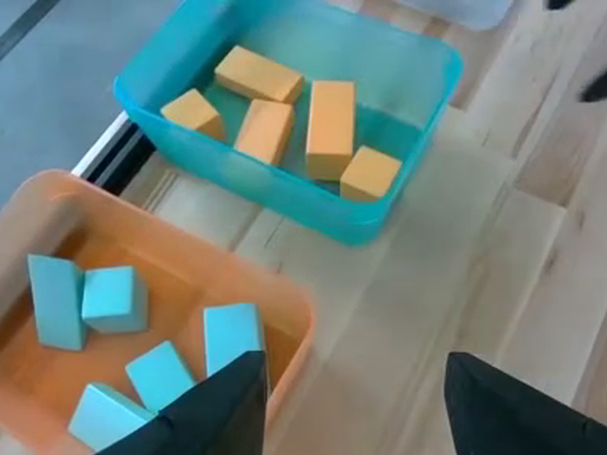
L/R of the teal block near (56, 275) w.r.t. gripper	left
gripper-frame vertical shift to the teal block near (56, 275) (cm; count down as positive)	4
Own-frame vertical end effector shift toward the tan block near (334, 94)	up
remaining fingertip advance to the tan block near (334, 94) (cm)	27
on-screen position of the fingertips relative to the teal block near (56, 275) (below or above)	below
